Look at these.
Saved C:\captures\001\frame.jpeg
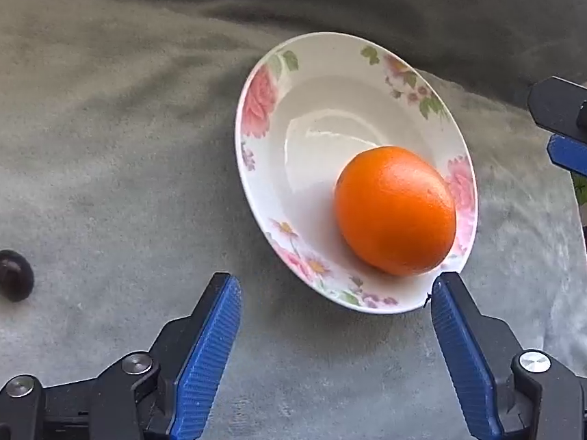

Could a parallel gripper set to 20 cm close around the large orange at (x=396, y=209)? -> Yes.
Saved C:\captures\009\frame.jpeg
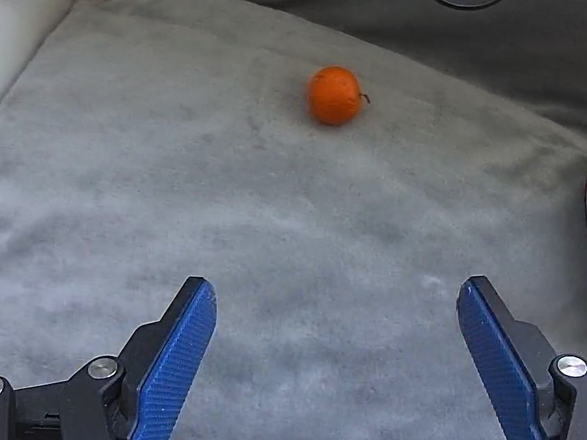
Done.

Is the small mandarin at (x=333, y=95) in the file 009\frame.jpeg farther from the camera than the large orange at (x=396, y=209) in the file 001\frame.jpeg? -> Yes.
